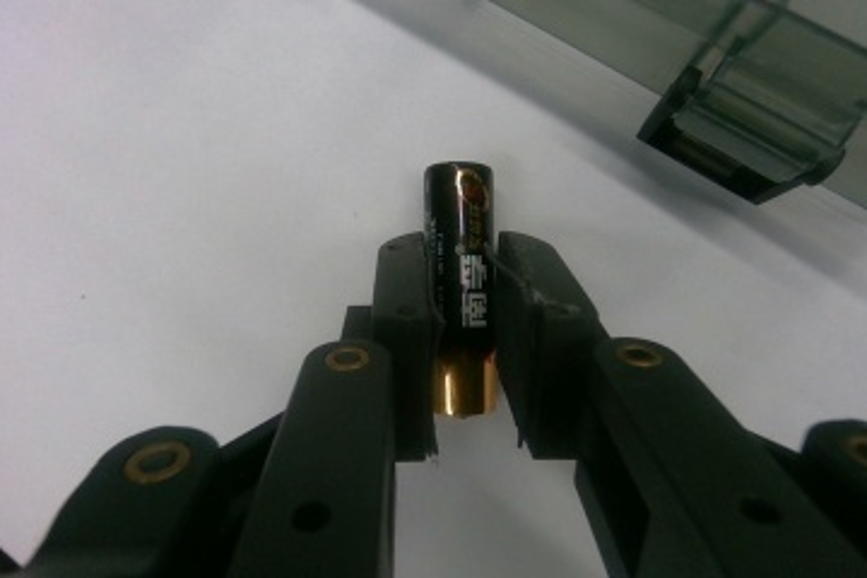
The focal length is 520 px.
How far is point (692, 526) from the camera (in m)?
0.048
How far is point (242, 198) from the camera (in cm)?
12.2
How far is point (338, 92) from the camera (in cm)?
11.7
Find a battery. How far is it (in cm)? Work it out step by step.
Position in the image: (456, 181)
Edge pixels: (457, 162), (464, 415)
Size in pixels = √((464 - 457)² + (415 - 162)²) = 253 px
Actual size ≈ 4.4 cm
Distance = focal length × actual size / size in pixels = 520 × 4.4 / 253 = 9.0 cm
